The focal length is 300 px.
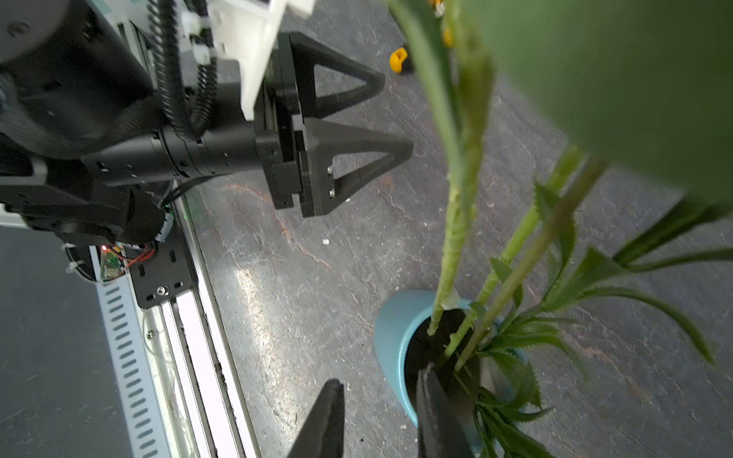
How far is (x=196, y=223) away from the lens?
15.92 inches

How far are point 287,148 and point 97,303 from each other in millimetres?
370

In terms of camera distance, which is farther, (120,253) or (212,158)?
(120,253)

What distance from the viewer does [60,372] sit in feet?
1.202

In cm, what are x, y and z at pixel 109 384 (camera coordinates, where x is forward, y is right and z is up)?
(36.3, -30.3, -17.2)

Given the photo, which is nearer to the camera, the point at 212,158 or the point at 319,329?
the point at 212,158

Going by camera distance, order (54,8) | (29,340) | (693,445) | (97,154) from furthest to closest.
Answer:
(29,340) → (693,445) → (97,154) → (54,8)

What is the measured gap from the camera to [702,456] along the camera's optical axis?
0.333 m

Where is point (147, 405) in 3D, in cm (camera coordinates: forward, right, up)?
(35.8, -25.6, -19.2)

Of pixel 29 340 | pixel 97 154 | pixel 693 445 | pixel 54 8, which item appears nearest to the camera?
pixel 54 8

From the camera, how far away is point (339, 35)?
46.4 cm

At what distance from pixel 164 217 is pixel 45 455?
27.5 centimetres

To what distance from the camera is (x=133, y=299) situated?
1.261 ft

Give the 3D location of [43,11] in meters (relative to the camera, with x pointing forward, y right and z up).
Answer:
(0.119, -0.123, 0.077)

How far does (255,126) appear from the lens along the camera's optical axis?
178 mm

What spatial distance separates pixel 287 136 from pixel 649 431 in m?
0.489

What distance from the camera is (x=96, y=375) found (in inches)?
14.38

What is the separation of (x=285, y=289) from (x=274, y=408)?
12.8 centimetres

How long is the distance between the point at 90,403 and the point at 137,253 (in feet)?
0.546

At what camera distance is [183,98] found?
0.484 ft

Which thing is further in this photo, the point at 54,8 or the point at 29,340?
the point at 29,340

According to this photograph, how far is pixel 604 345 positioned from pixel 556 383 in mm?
75

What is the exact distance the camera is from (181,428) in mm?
351
